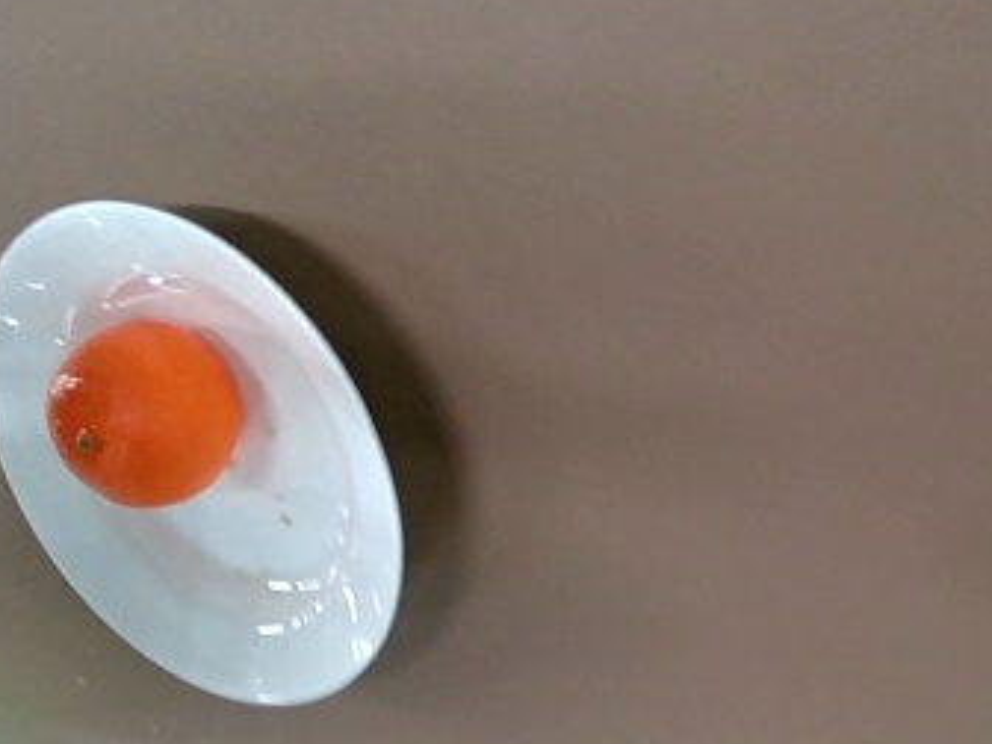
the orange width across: 0.073 meters
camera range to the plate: 0.513 meters
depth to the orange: 0.440 meters
